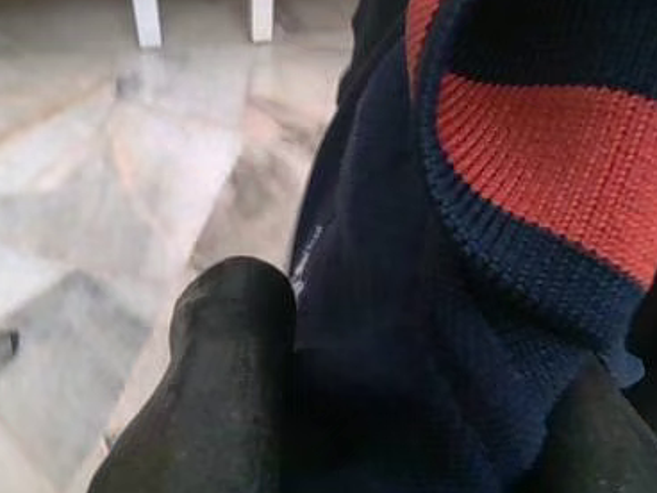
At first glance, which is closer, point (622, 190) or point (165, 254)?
point (622, 190)

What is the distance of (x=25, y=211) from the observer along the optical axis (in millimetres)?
949

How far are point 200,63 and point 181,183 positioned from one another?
0.869 feet

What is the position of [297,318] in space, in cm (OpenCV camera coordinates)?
(-0.3, 0.8, 8.2)

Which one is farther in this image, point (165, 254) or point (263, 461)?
point (165, 254)

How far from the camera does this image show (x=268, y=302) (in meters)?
0.075

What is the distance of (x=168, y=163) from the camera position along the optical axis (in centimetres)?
103.1

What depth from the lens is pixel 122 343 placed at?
84.3 cm

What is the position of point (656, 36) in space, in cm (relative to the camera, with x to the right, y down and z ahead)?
(2.7, -1.7, 5.9)

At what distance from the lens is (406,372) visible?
0.065 meters

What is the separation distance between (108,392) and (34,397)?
7.9 cm

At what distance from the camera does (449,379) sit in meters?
0.062

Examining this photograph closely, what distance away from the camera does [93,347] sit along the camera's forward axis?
835mm

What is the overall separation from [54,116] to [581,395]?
3.624 ft

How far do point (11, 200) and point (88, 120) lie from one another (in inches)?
7.03

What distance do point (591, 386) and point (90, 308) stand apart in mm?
865

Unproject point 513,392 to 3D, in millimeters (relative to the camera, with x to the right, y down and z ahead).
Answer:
(15, 12, 59)

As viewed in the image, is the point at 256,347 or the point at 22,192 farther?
the point at 22,192

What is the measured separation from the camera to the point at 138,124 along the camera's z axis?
107.4cm

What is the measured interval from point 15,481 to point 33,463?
0.024 metres

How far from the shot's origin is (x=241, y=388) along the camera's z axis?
0.199 ft
